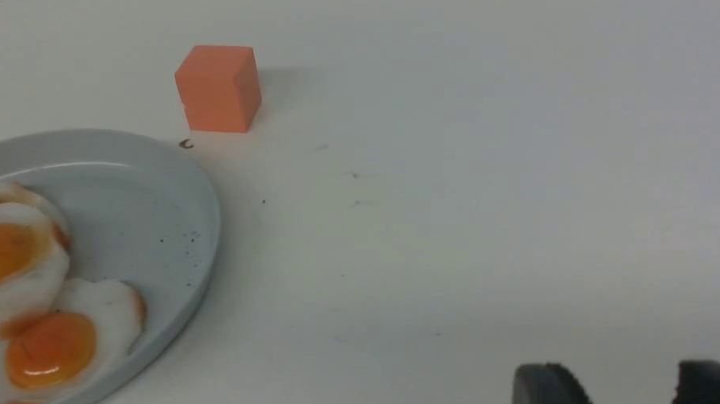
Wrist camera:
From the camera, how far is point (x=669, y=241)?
The depth is 33cm.
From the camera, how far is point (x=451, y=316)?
The depth is 30cm.
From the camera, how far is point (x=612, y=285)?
The depth is 31cm.
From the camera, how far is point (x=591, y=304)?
The depth is 30cm.
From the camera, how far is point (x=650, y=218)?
The depth is 34cm.
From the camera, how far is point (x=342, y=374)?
The depth is 28cm.
